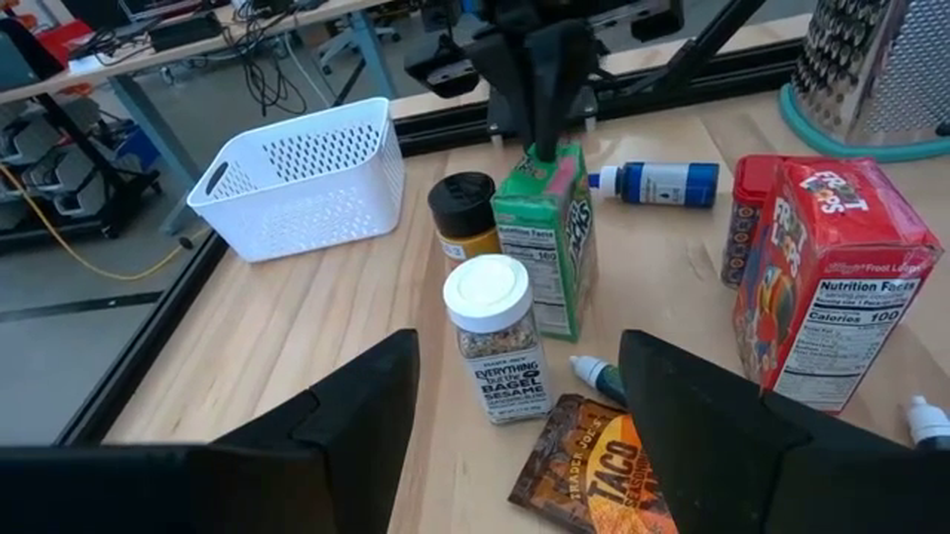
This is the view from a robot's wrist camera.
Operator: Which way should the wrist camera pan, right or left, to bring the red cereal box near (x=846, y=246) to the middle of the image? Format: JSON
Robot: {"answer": "right"}
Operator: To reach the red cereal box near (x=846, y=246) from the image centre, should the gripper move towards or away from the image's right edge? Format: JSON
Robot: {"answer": "towards"}
